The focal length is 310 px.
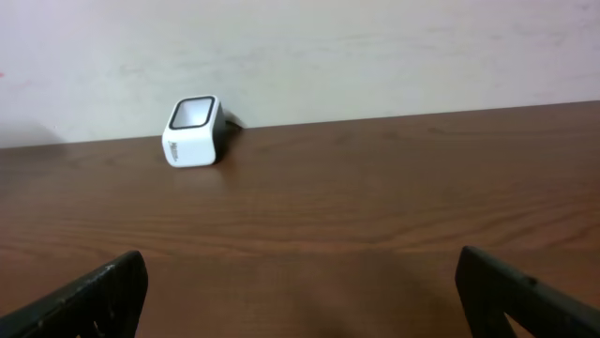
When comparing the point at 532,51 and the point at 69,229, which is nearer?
the point at 69,229

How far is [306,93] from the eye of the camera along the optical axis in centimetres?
56.3

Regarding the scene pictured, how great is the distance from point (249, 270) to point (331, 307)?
0.091 metres

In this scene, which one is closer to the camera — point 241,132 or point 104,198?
point 104,198

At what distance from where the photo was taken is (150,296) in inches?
11.56

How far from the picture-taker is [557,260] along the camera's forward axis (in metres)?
0.264

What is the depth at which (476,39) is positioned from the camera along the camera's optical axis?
48.8 cm

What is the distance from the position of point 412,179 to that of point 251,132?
319mm

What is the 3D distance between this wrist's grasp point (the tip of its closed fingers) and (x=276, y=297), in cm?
19.7

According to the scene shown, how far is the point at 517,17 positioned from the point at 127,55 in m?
0.664

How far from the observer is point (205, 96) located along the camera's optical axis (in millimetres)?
535

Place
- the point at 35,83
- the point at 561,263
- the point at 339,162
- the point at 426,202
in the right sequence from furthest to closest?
the point at 35,83 → the point at 339,162 → the point at 426,202 → the point at 561,263

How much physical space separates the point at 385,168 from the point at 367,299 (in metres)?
0.209

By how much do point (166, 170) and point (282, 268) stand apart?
0.306 metres

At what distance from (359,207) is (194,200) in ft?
0.734

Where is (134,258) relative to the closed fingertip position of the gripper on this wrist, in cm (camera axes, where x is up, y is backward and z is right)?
(0.7, 0.2, -5.0)

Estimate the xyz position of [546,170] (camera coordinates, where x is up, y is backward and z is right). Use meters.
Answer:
(-0.003, -0.371, 0.307)

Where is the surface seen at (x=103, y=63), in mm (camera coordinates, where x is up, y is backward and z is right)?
(199, -575, -369)

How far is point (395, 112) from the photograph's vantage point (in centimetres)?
56.3

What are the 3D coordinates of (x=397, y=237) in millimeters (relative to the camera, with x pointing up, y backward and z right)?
(-72, -314, 103)

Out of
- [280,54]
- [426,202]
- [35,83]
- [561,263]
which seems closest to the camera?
[561,263]

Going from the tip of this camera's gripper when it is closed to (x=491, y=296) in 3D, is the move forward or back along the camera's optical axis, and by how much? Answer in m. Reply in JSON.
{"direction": "back", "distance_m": 0.019}

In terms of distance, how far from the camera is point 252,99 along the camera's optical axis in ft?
1.900

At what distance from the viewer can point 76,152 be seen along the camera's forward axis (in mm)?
633

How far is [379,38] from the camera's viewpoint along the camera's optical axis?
0.503m

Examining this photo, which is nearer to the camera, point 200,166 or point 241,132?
point 200,166

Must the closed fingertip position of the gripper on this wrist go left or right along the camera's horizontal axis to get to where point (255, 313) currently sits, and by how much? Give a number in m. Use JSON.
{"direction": "left", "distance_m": 0.036}
